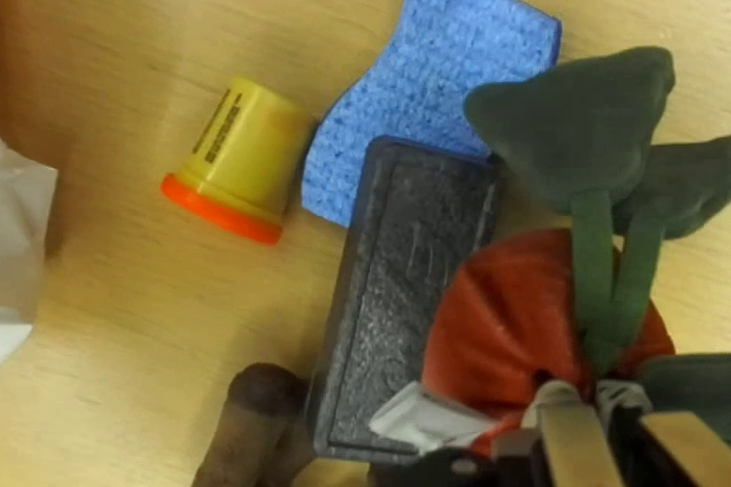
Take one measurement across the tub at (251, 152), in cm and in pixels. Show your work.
Real size ≈ 5.7 cm
Edges: (213, 223), (280, 95)
Size in the image = sqrt((280 - 213)^2 + (223 - 95)^2) = 144 px
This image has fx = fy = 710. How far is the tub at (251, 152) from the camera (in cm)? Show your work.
Distance from the camera = focal length * real size / size in the image = 710 * 5.7 / 144 = 28.1 cm
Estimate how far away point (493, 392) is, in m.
0.166
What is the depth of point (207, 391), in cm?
35.2
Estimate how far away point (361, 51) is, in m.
0.305
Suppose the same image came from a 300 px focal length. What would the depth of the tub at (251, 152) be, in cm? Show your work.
Distance from the camera = focal length * real size / size in the image = 300 * 5.7 / 144 = 11.9 cm
